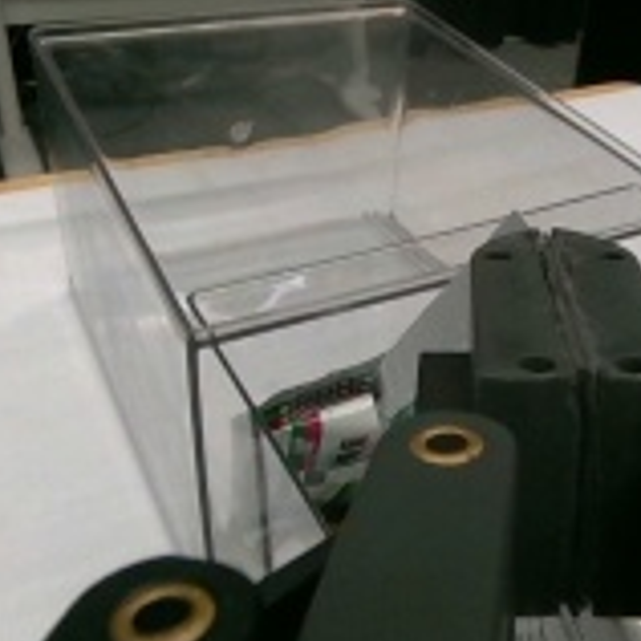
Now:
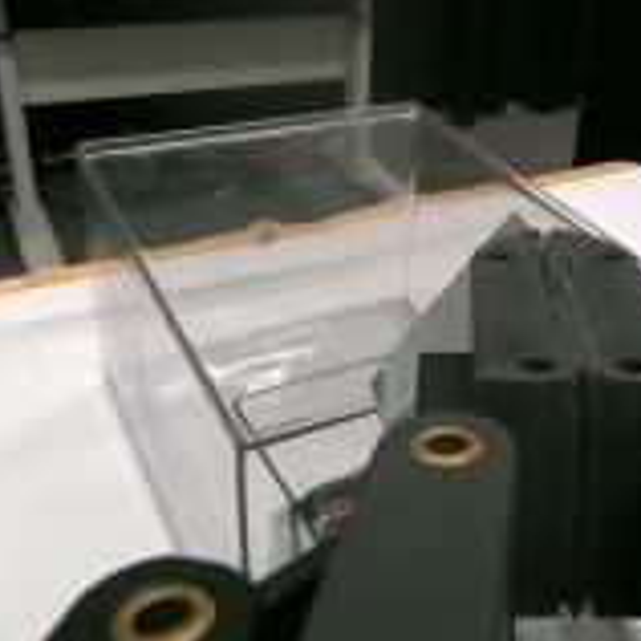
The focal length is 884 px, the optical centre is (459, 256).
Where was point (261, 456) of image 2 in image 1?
[216, 354]
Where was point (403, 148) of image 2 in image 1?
[391, 47]
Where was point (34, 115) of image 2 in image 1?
[19, 36]
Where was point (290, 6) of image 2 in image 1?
out of view
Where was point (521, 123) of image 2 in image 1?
[520, 54]
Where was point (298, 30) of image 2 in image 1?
out of view
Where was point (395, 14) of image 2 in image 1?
out of view
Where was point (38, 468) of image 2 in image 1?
out of view
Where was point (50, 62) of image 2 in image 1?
out of view
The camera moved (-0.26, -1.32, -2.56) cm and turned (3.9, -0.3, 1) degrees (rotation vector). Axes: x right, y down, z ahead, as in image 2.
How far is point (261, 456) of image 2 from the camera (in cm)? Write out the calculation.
In image 1: (216, 354)
Lens distortion: small
With the camera's turn undone = (216, 354) rotated by (-3.9, 0.3, -1) degrees = (221, 420)
Disparity in x = 221 − 261 = -40 px
Pixels from centre = 221 − 459 = -238 px
Depth = (focal length × move right − pixels from centre × move ahead) ÷ disparity = (884 × (-0.26) − (-238) × (-2.56)) ÷ (-40) = (-229.84 − 609.28) ÷ (-40) = -839.12 ÷ (-40) = 21.0 cm
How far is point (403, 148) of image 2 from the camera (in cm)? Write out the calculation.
In image 1: (391, 47)
Lens distortion: small
With the camera's turn undone = (391, 47) rotated by (-3.9, 0.3, -1) degrees = (393, 111)
Disparity in y = 111 − 148 = -37 px
Pixels from centre = 111 − 256 = -145 px
Depth = (focal length × move down − pixels from centre × move ahead) ÷ disparity = (884 × (-1.32) − (-145) × (-2.56)) ÷ (-37) = (-1166.88 − 371.2) ÷ (-37) = -1538.08 ÷ (-37) = 41.6 cm
